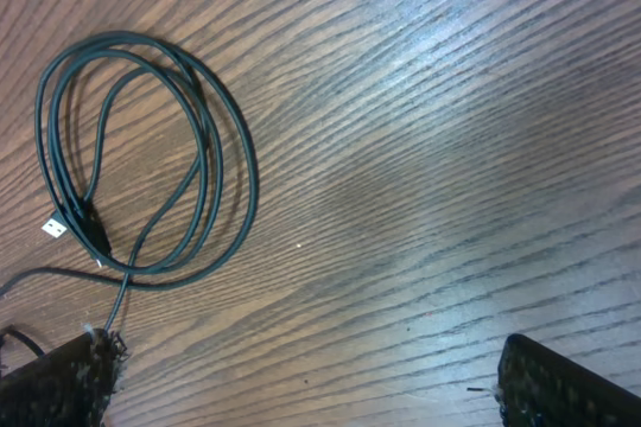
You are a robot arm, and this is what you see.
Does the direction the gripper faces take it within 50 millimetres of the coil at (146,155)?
no
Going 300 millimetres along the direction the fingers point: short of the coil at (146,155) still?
no
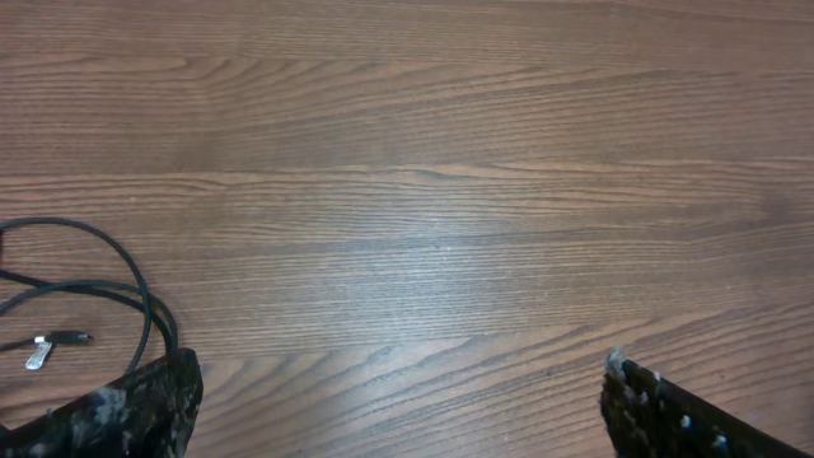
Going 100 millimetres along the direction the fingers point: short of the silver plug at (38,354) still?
yes
